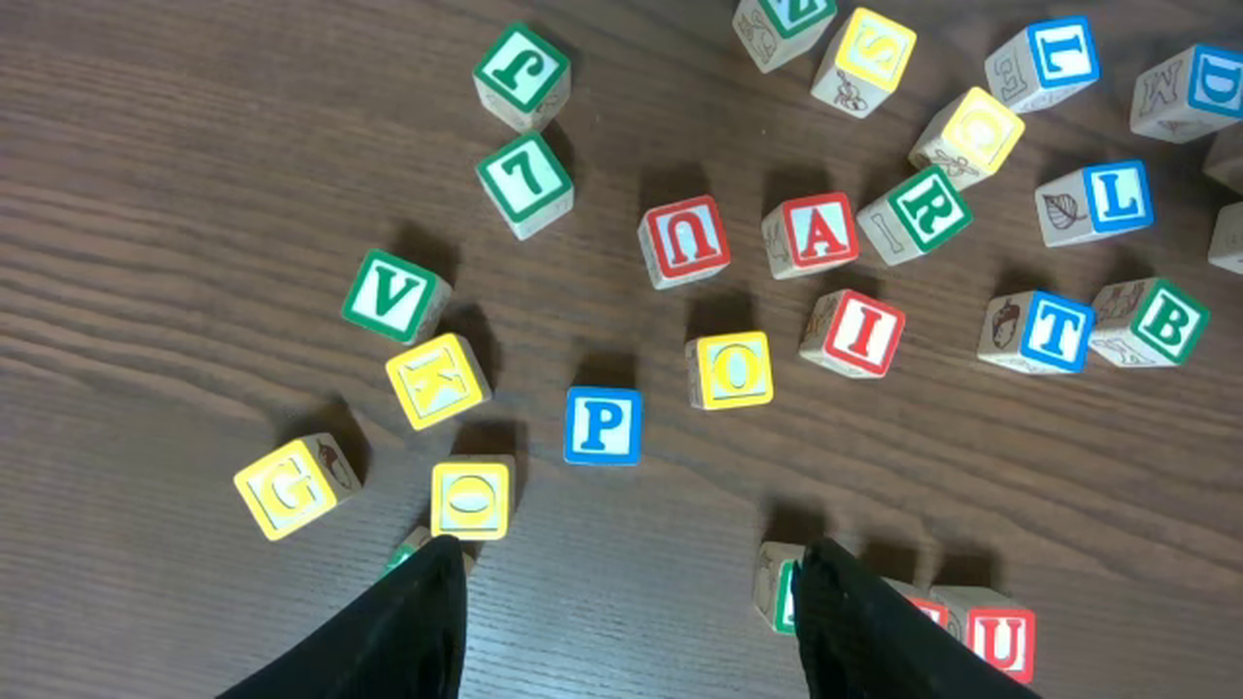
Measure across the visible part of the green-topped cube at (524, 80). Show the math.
Real size ≈ 3.6 cm
Opposite edges: (488, 54), (560, 107)
Size in pixels = √((560 - 488)² + (107 - 54)²) = 89 px
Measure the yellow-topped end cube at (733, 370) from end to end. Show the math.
Real size ≈ 3.3 cm
Opposite edges: (690, 375), (769, 367)
Size in pixels = √((769 - 690)² + (375 - 367)²) = 79 px
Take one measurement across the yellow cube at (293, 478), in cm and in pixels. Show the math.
Real size ≈ 3.0 cm
Opposite edges: (277, 451), (317, 517)
Size in pixels = √((317 - 277)² + (517 - 451)²) = 77 px
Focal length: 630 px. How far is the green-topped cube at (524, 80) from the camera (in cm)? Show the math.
Depth = focal length × real size / size in pixels = 630 × 3.6 / 89 = 25.5 cm
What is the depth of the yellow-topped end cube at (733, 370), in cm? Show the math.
Depth = focal length × real size / size in pixels = 630 × 3.3 / 79 = 26.3 cm
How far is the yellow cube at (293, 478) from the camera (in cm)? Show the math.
Depth = focal length × real size / size in pixels = 630 × 3.0 / 77 = 24.5 cm
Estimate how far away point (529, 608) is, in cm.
27.7
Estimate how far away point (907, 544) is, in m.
0.29
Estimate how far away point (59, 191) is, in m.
0.27
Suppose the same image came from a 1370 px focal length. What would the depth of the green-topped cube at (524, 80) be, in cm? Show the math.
Depth = focal length × real size / size in pixels = 1370 × 3.6 / 89 = 55.4 cm
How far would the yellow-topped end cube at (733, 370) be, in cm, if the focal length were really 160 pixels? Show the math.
Depth = focal length × real size / size in pixels = 160 × 3.3 / 79 = 6.7 cm
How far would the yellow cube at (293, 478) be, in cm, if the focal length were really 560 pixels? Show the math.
Depth = focal length × real size / size in pixels = 560 × 3.0 / 77 = 21.8 cm
